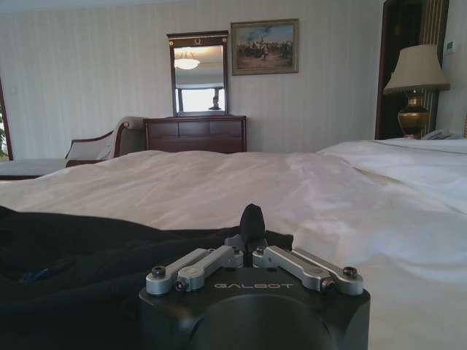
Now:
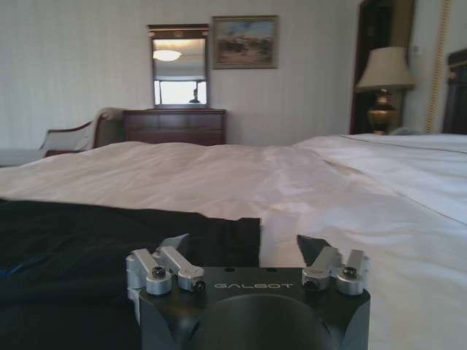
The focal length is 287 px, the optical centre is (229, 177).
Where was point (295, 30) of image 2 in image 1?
[316, 33]
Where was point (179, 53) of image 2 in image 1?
[198, 61]
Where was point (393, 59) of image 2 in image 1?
[425, 57]
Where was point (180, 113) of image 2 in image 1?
[200, 120]
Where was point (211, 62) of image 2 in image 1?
[230, 68]
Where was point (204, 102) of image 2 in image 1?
[224, 109]
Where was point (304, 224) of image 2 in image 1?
[345, 250]
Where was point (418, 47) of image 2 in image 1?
[452, 43]
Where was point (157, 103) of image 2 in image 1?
[177, 111]
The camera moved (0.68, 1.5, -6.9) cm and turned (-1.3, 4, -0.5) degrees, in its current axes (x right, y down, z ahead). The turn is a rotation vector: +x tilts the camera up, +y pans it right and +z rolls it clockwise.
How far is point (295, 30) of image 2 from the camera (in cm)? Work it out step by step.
Match in image 1: (316, 33)
Lens distortion: small
Without the rotation = (316, 33) rotated by (1.3, -4, 0.5) degrees = (297, 28)
Parallax in x = 297 - 295 = 2 px, too small to triangulate
Depth by eye ~ 346.7 cm
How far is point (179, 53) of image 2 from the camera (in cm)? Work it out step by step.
Match in image 1: (198, 61)
Lens distortion: small
Without the rotation = (198, 61) rotated by (1.3, -4, 0.5) degrees = (178, 52)
Parallax in x = 178 - 179 = -1 px, too small to triangulate
Depth by eye ~ 352.1 cm
